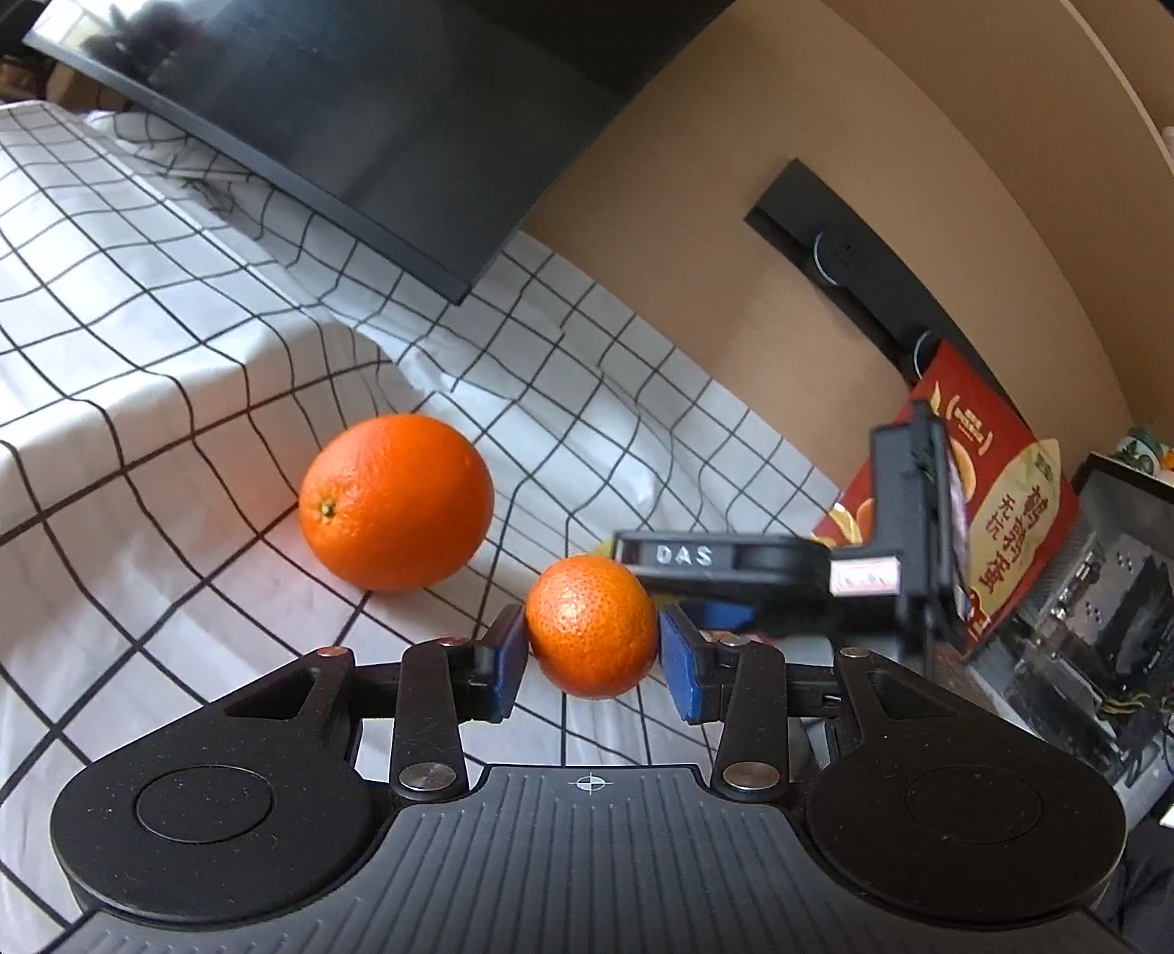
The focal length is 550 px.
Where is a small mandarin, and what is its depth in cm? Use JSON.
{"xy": [591, 626], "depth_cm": 12.7}
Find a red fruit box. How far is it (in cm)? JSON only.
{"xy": [984, 500], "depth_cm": 43.4}
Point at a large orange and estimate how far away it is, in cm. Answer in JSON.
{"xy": [397, 501], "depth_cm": 17.3}
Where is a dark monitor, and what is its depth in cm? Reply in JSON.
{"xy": [382, 111], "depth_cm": 29.7}
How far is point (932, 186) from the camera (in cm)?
43.7
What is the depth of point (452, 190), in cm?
31.7
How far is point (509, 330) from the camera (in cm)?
43.2
